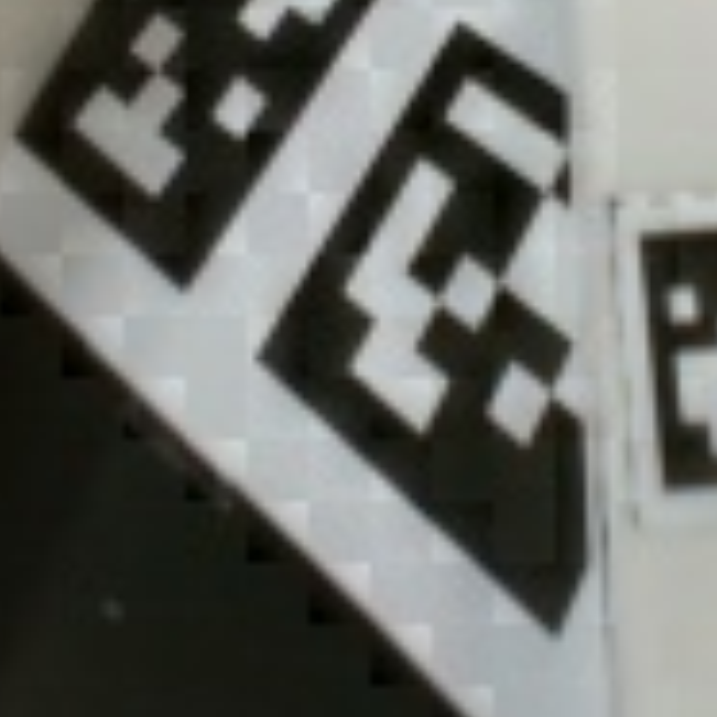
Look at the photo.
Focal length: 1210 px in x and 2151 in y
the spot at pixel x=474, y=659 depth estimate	14.3cm
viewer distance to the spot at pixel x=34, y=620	15.4cm
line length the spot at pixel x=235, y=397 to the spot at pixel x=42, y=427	2.6cm
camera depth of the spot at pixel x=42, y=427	16.7cm
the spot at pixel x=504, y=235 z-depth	17.1cm
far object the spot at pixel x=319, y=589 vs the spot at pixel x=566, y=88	The spot at pixel x=566, y=88
